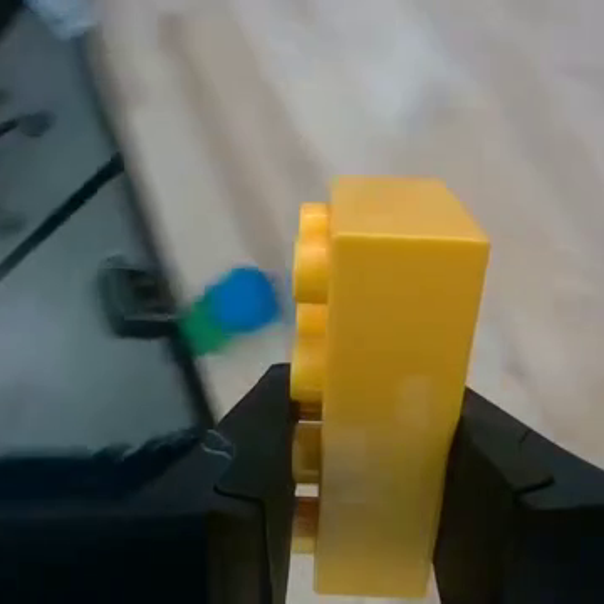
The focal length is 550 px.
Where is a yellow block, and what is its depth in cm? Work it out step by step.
Position in the image: (388, 378)
Edge pixels: (292, 383), (463, 390)
Span in pixels = sqrt((463 - 292)^2 + (390 - 383)^2) = 171 px
Actual span: about 2.4 cm
Depth = focal length * actual span / span in pixels = 550 * 2.4 / 171 = 7.7 cm
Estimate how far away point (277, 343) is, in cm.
33.2
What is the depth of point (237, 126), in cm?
36.8
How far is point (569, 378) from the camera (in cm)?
25.0
